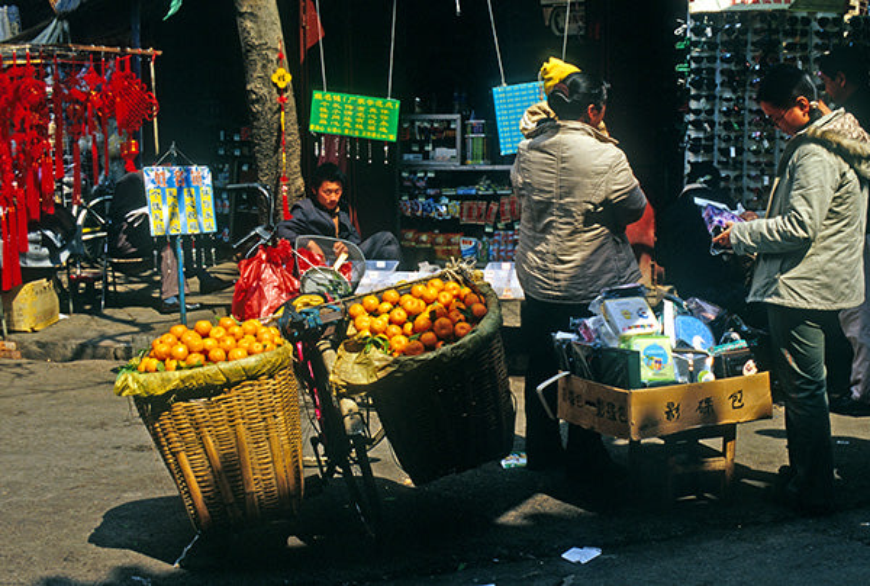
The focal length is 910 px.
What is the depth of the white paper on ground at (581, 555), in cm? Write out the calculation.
Endpoints: (561, 556), (601, 554)
Real size ~ 18.7 cm
Size in the image = sqrt((601 - 561)**2 + (556 - 554)**2) = 40 px
Depth = focal length * real size / size in the image = 910 * 18.7 / 40 = 425.4 cm
